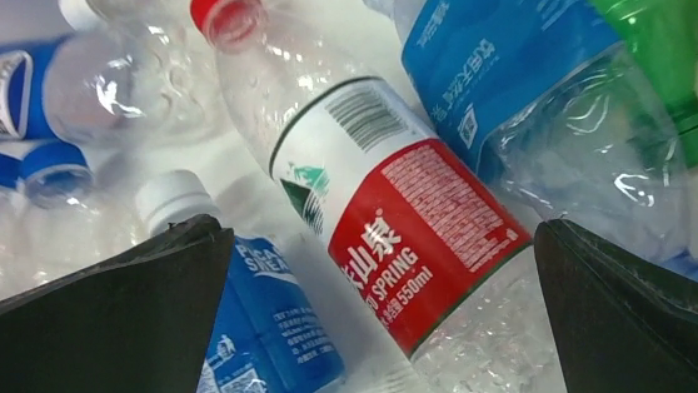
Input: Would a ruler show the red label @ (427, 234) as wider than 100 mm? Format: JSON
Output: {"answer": false}
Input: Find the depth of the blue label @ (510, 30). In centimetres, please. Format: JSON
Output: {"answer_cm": 19.1}
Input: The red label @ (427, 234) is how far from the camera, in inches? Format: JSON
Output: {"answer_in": 7.0}
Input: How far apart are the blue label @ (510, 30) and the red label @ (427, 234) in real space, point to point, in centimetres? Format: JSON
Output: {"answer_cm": 7.8}
